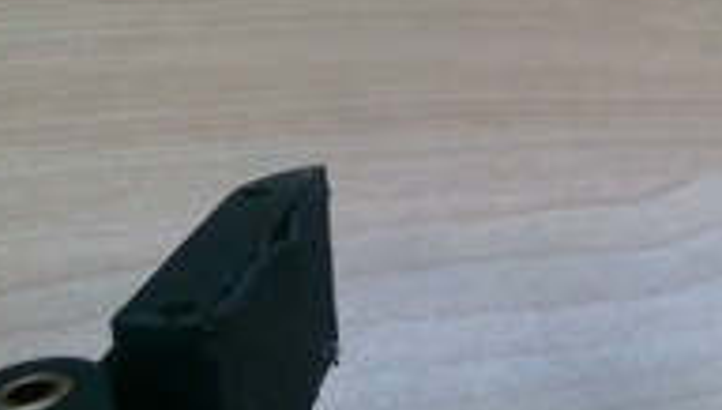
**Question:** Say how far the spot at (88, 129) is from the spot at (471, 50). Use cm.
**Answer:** 7.5 cm

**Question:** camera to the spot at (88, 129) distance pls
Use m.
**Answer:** 0.162 m

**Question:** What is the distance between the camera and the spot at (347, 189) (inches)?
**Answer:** 5.9 in

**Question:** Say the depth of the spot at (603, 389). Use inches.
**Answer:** 5.0 in

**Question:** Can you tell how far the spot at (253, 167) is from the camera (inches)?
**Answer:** 6.1 in

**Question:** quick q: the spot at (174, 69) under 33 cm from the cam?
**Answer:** Yep

